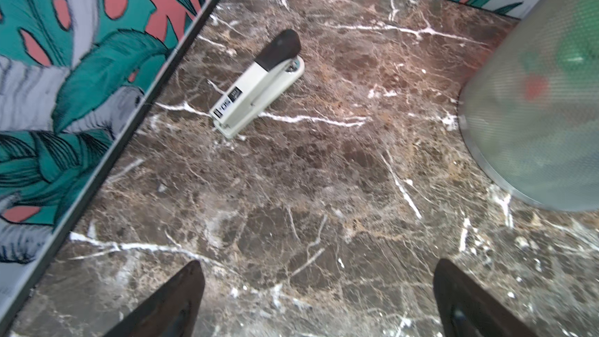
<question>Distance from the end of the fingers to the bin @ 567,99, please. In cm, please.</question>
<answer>It measures 27.2 centimeters.</answer>
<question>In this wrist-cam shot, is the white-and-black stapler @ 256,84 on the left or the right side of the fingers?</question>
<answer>Left for the white-and-black stapler @ 256,84.</answer>
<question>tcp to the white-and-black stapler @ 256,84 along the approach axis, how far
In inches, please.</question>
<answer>Around 8.8 inches forward.</answer>
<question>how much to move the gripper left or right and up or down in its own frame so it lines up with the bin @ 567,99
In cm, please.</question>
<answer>It's 23.2 centimeters right and 2.1 centimeters up in the gripper's frame.</answer>
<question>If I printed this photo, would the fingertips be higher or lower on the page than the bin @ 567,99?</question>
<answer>The fingertips are lower in the photo.</answer>
